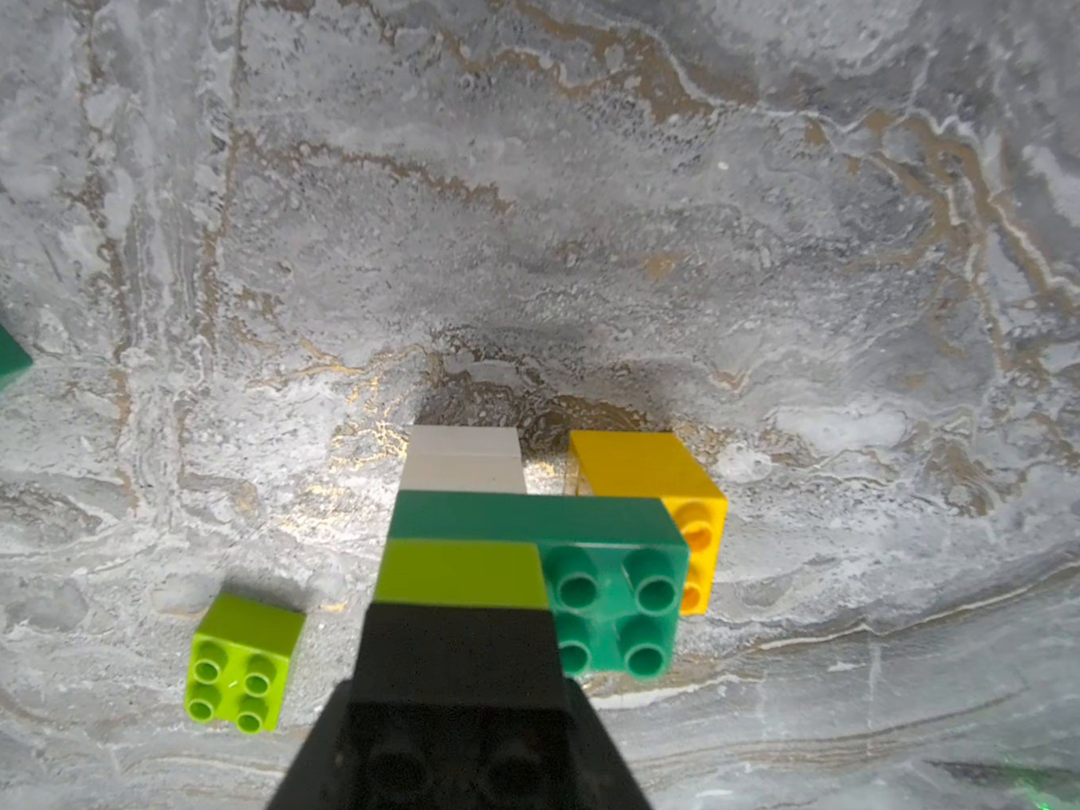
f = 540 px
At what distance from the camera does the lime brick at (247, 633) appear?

approx. 17.1 cm

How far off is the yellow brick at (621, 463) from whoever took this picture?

approx. 14.5 cm

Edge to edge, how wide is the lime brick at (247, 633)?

approx. 3.0 cm

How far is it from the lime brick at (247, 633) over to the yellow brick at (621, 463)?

approx. 12.6 cm

